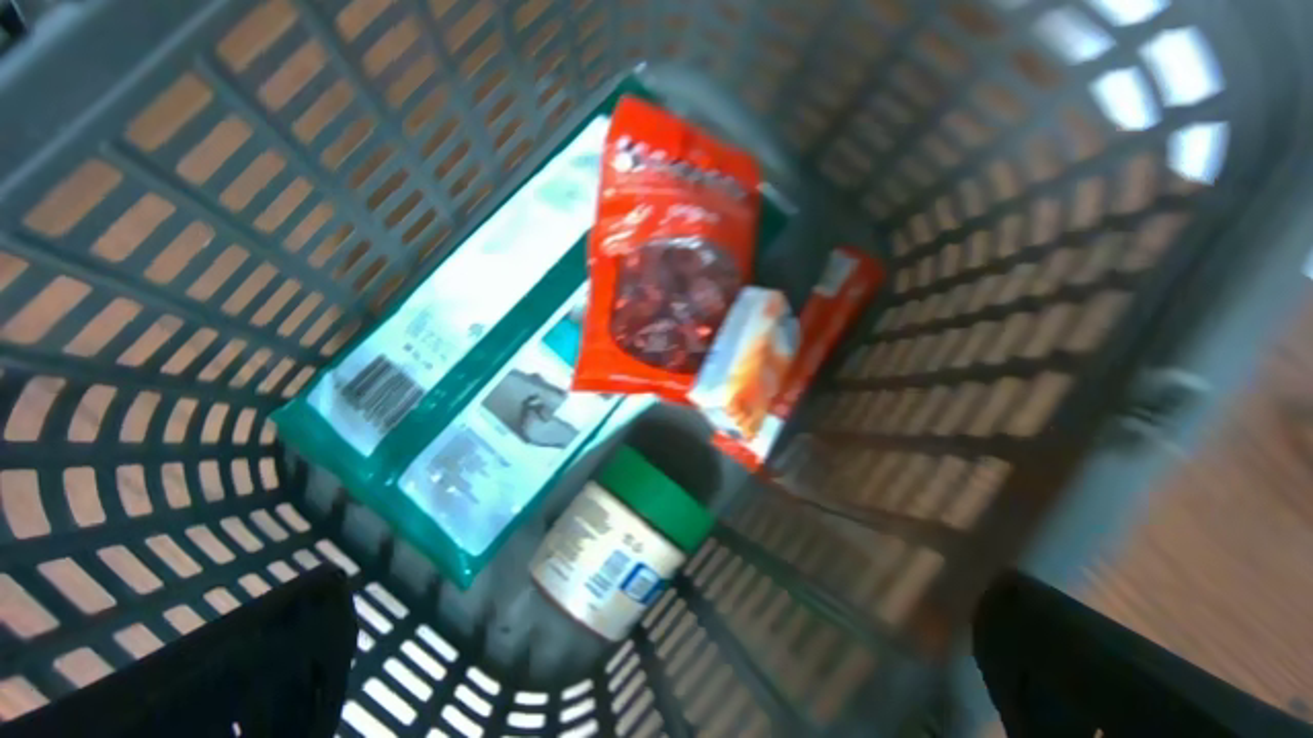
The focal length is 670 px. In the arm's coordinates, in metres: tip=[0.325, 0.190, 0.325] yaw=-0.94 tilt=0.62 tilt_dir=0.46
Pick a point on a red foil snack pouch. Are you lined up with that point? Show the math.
Red foil snack pouch: pixel (661, 269)
Spot straight below the gripper: (602, 509)
Error right in the picture ≈ 0.031 m
Error up in the picture ≈ 0.130 m
Picture right, in the arm's axes = (cos(yaw), sin(yaw)) = (cos(-0.94), sin(-0.94)) = (0.590, -0.808)
Picture up, in the arm's axes = (-sin(yaw), cos(yaw)) = (0.808, 0.590)
Move = error right × picture right + error up × picture up = 0.031 × (0.590, -0.808) + 0.130 × (0.808, 0.590) = (0.123, 0.052) m
Goal = tip + move = (0.325, 0.190) + (0.123, 0.052) = (0.448, 0.242) m
Distance to move = √(0.123² + 0.052²) = 0.134 m
Lined up (within 0.02 m)? 0.134 ≥ 0.02, so no
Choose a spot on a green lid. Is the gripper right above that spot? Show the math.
Green lid: pixel (657, 499)
Spot straight below the gripper: (602, 509)
Error right in the picture ≈ 0.028 m
Error up in the picture ≈ 0.006 m
Picture right, in the arm's axes = (cos(yaw), sin(yaw)) = (cos(-0.94), sin(-0.94)) = (0.590, -0.808)
Picture up, in the arm's axes = (-sin(yaw), cos(yaw)) = (0.808, 0.590)
Move = error right × picture right + error up × picture up = 0.028 × (0.590, -0.808) + 0.006 × (0.808, 0.590) = (0.021, -0.019) m
Goal = tip + move = (0.325, 0.190) + (0.021, -0.019) = (0.346, 0.171) m
Distance to move = √(0.021² + (-0.019)²) = 0.028 m
Lined up (within 0.02 m)? 0.028 ≥ 0.02, so no
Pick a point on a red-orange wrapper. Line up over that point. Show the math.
Red-orange wrapper: pixel (840, 298)
Spot straight below the gripper: (602, 509)
Error right in the picture ≈ 0.148 m
Error up in the picture ≈ 0.127 m
Picture right, in the arm's axes = (cos(yaw), sin(yaw)) = (cos(-0.94), sin(-0.94)) = (0.590, -0.808)
Picture up, in the arm's axes = (-sin(yaw), cos(yaw)) = (0.808, 0.590)
Move = error right × picture right + error up × picture up = 0.148 × (0.590, -0.808) + 0.127 × (0.808, 0.590) = (0.190, -0.045) m
Goal = tip + move = (0.325, 0.190) + (0.190, -0.045) = (0.515, 0.145) m
Distance to move = √(0.190² + (-0.045)²) = 0.195 m
Already lined up (within 0.02 m)? 0.195 ≥ 0.02, so no
